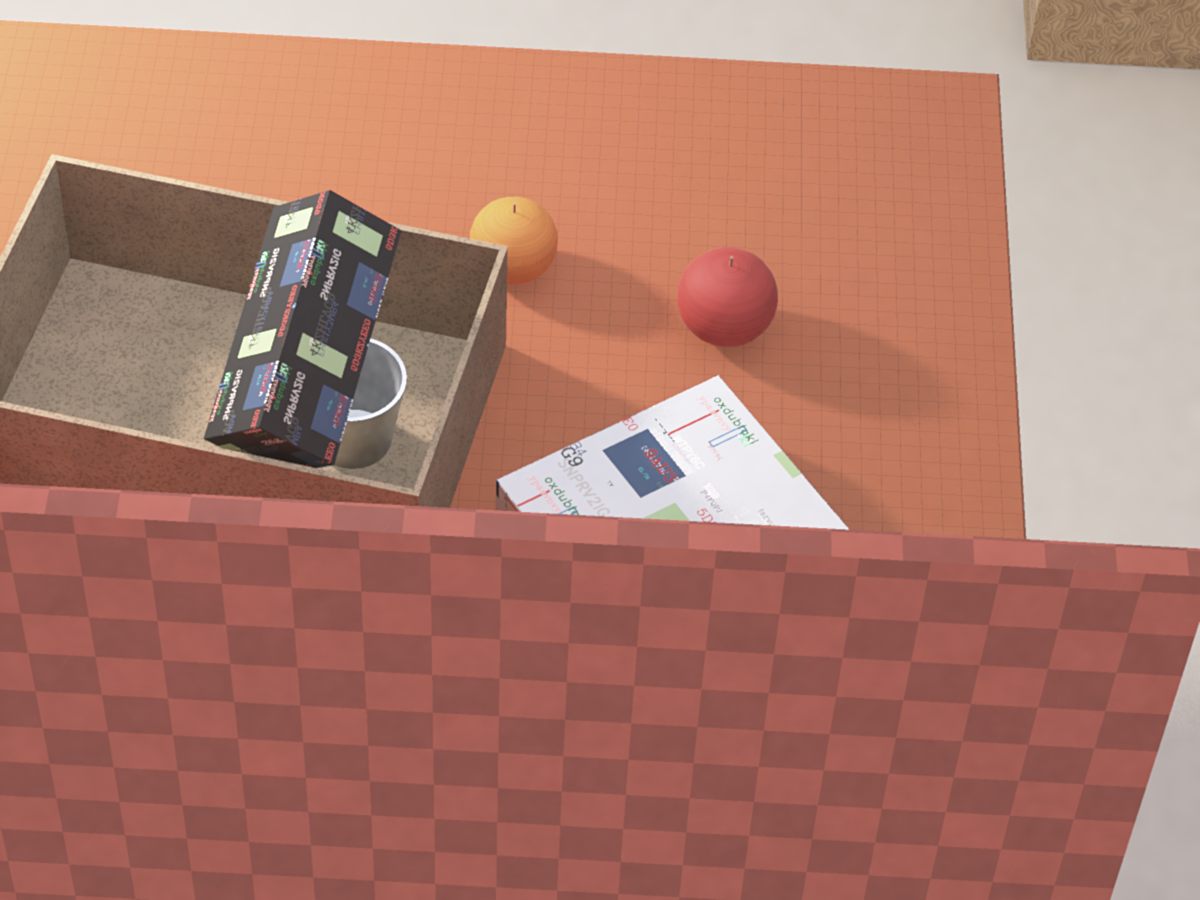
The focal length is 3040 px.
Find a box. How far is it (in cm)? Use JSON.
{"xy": [304, 331], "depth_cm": 227.2}
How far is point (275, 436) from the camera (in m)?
2.25
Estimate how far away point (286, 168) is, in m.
2.62
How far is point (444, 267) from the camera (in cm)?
243.4
